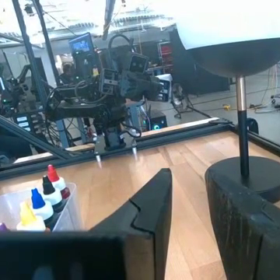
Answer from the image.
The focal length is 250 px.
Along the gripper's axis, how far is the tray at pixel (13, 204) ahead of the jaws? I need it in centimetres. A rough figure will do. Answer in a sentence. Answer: Depth-wise, along the approach, the tray at pixel (13, 204) lies in front of the fingers by 25 centimetres.
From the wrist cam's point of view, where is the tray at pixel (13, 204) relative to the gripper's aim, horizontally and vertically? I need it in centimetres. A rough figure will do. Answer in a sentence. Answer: The gripper is lined up with the tray at pixel (13, 204) once it moves 26 centimetres left and 19 centimetres down.
